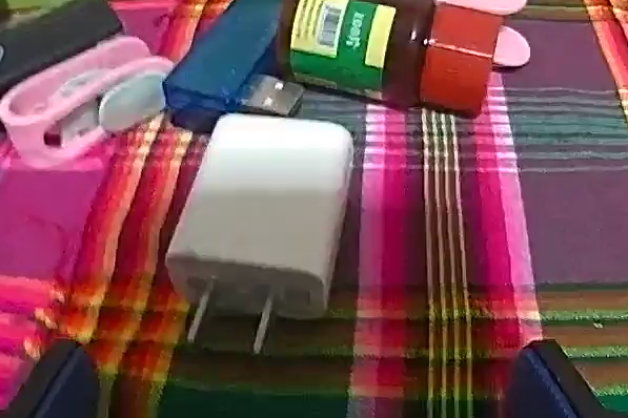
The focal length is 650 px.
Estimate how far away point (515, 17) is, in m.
0.201
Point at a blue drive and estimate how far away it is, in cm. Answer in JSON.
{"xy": [222, 72], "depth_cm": 16.9}
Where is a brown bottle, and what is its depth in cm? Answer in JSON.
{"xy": [383, 41], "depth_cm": 15.6}
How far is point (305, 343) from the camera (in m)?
0.128
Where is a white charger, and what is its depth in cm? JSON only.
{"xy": [264, 220], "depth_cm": 13.0}
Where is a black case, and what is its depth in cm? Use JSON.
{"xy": [9, 65], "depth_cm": 16.9}
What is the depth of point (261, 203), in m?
0.133
